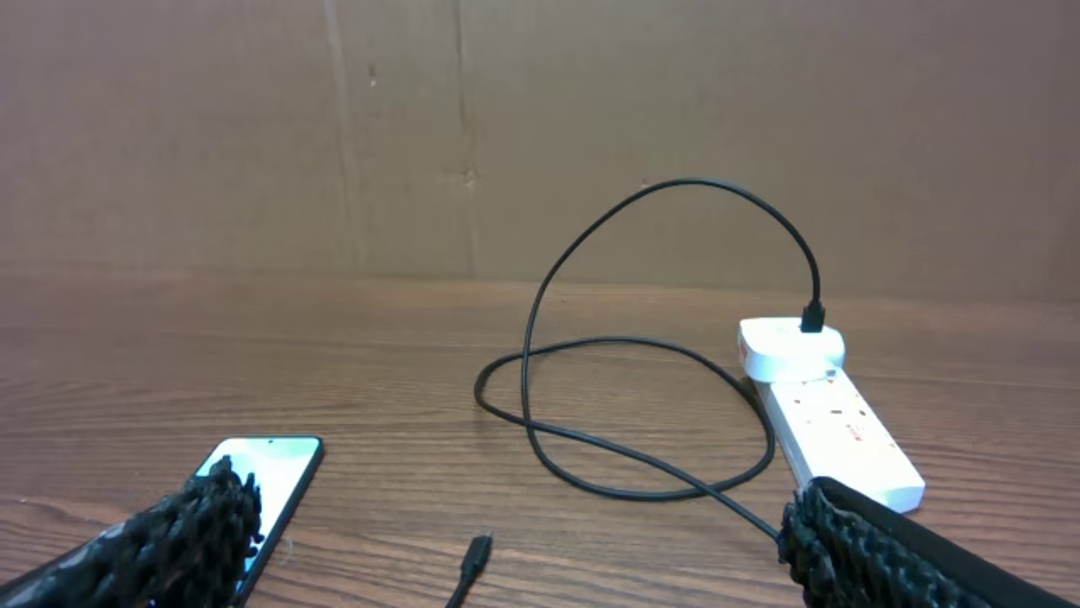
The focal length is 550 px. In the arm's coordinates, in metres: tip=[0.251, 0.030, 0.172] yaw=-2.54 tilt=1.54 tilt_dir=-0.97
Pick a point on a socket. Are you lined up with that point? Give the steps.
Socket: pixel (836, 424)
Where the gripper would land if lowered vertically: below the picture
Offset right in the picture ~ 0.187 m
Offset up in the picture ~ 0.209 m
Picture right, in the arm's axes = (cos(yaw), sin(yaw)) = (cos(-2.54), sin(-2.54)) = (-0.824, -0.566)
Picture up, in the arm's axes = (-sin(yaw), cos(yaw)) = (0.566, -0.824)
Move = offset right * picture right + offset up * picture up = 0.187 * (-0.824, -0.566) + 0.209 * (0.566, -0.824) = (-0.036, -0.278) m
Goal = tip + move = (0.251, 0.030) + (-0.036, -0.278) = (0.215, -0.248) m
Distance to move = sqrt((-0.036)**2 + (-0.278)**2) = 0.280 m
Lined up (within 0.02 m)? 0.280 >= 0.02, so no
